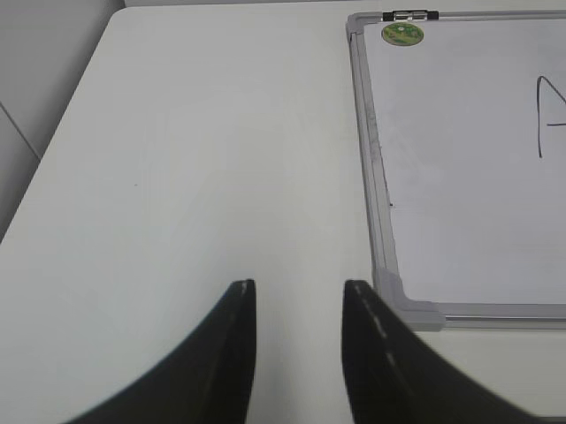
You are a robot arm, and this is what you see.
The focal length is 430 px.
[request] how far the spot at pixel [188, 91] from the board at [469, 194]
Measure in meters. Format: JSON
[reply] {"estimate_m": 0.346}
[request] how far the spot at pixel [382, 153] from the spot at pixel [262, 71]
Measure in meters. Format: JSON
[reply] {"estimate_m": 0.205}
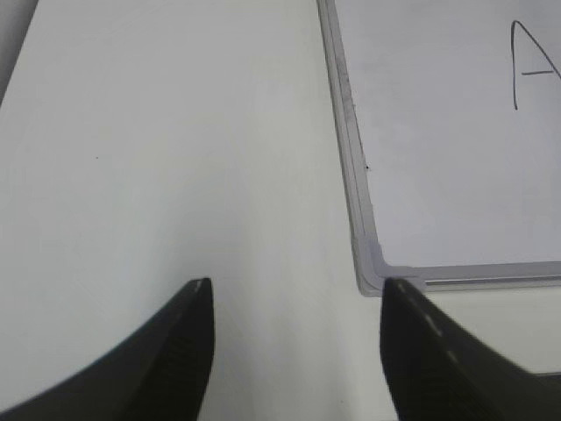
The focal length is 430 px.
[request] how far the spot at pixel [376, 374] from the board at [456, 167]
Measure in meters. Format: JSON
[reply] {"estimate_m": 0.199}
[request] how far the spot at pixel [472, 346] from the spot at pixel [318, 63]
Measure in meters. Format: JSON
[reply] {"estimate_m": 0.433}
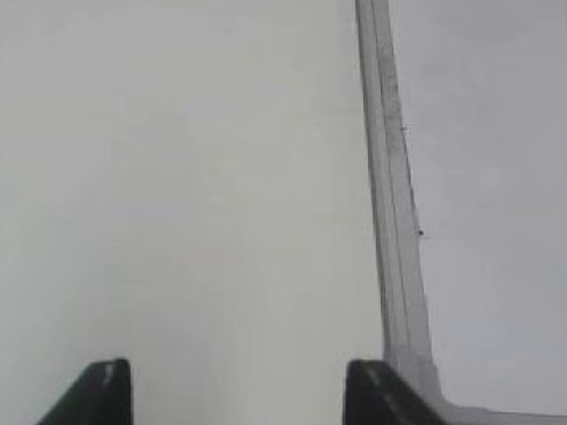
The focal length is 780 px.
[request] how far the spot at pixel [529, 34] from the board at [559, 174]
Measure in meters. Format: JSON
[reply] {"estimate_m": 0.121}
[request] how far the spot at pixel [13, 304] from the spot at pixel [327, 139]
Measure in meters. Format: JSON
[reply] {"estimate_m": 0.205}
